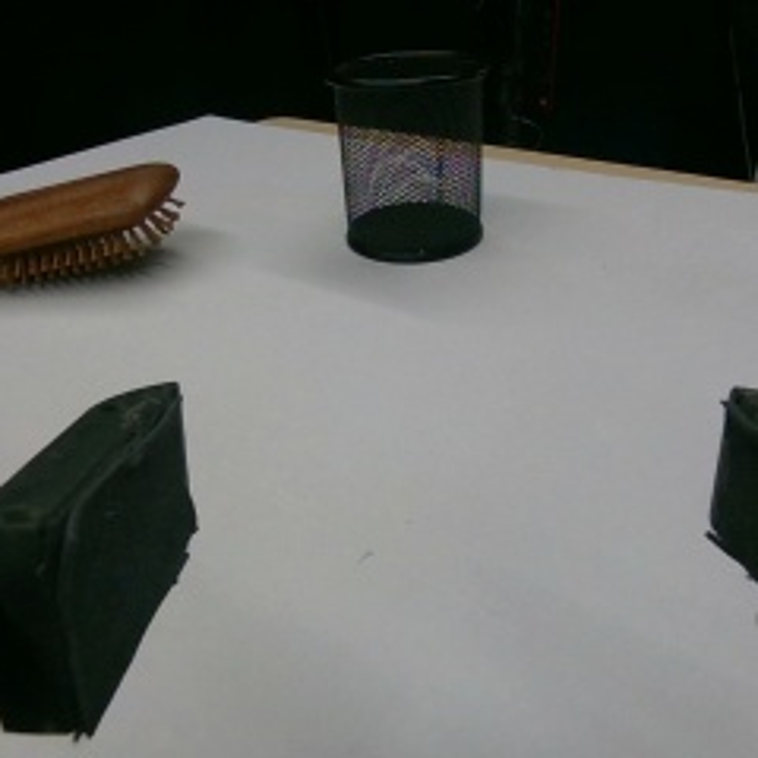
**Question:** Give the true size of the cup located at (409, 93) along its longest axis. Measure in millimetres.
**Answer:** 123 millimetres

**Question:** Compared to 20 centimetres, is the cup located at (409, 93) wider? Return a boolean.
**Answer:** false

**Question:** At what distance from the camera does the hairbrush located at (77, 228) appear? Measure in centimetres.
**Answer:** 37.6 centimetres

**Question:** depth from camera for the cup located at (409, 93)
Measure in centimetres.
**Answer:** 33.7 centimetres

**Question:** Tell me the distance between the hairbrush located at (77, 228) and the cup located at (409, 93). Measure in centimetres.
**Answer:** 19.4 centimetres

